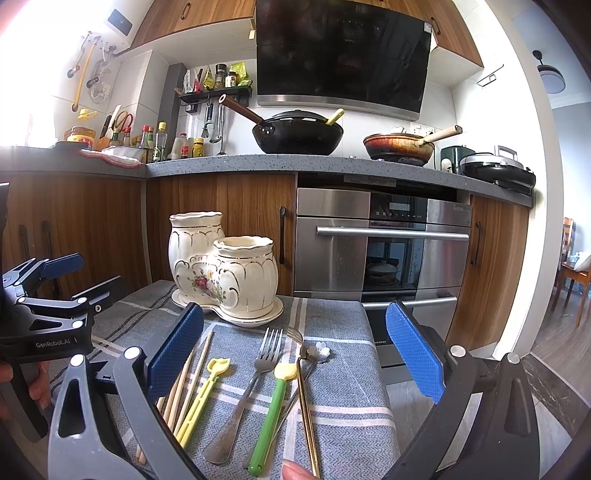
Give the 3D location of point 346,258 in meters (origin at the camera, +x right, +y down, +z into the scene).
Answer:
(0.149, 0.045, 0.618)

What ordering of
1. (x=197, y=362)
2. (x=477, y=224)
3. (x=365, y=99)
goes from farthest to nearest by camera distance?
1. (x=365, y=99)
2. (x=477, y=224)
3. (x=197, y=362)

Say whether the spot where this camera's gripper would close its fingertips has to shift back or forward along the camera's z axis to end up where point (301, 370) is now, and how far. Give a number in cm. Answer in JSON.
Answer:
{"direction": "forward", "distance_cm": 8.6}

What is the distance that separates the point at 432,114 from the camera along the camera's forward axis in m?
1.039

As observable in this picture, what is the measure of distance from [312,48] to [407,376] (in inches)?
59.54

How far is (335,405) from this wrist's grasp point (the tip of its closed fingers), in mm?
121

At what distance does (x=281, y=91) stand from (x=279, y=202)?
0.761m

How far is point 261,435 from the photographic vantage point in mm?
128

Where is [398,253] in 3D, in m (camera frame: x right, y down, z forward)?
(0.308, 0.033, 0.616)

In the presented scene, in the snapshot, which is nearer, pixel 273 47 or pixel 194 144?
pixel 273 47

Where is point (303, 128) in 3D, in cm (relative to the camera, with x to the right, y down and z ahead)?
(3.4, -38.5, 70.3)

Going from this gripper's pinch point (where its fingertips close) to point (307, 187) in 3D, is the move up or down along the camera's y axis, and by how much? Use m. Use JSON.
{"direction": "up", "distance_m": 0.184}

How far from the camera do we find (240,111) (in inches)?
24.04

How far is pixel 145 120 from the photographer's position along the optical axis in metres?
0.870

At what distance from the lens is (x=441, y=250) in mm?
605

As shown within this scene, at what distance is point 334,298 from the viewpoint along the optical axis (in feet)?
2.102

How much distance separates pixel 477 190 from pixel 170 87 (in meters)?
1.542

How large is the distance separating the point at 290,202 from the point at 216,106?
0.846m

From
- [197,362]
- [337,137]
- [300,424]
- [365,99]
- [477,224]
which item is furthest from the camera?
[365,99]

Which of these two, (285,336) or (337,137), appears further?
(337,137)

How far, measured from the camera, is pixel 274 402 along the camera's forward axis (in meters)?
0.165

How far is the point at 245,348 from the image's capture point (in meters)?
0.251

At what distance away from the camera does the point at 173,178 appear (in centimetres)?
58.2

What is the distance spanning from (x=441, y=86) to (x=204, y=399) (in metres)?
1.795

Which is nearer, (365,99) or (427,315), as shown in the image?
(427,315)

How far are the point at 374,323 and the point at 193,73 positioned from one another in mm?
1437

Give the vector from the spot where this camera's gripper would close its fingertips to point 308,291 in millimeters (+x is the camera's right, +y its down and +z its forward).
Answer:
(44, 103, 508)
